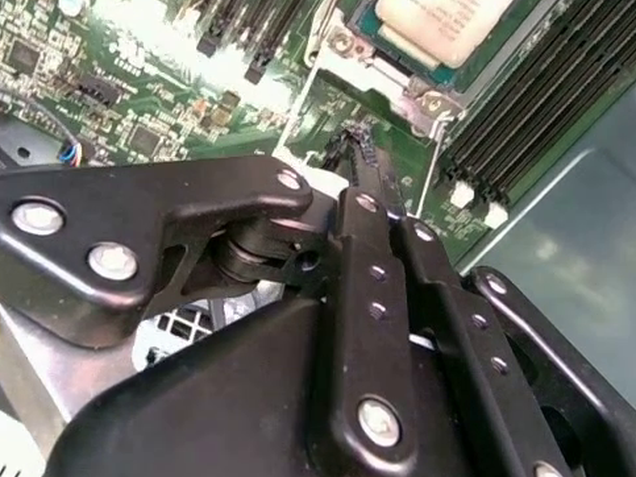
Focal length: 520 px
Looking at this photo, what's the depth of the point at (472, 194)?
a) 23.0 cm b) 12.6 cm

a

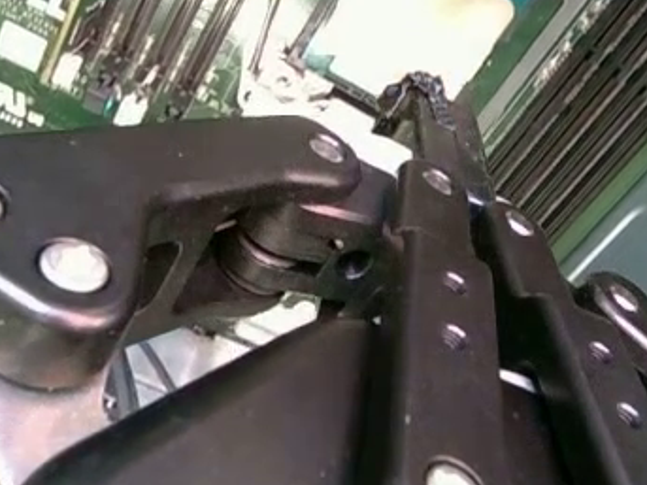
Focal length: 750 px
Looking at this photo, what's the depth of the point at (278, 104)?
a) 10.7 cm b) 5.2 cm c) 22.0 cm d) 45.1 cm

c

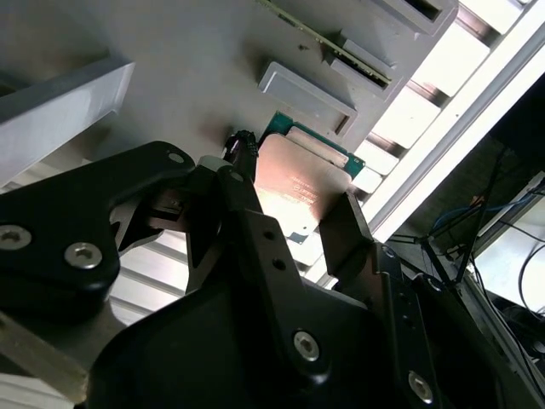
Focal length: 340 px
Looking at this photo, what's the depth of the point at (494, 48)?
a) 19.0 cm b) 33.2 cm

a

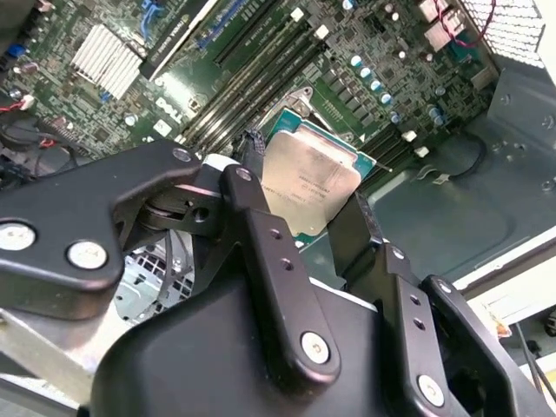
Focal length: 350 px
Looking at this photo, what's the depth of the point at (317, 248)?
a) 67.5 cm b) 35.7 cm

b

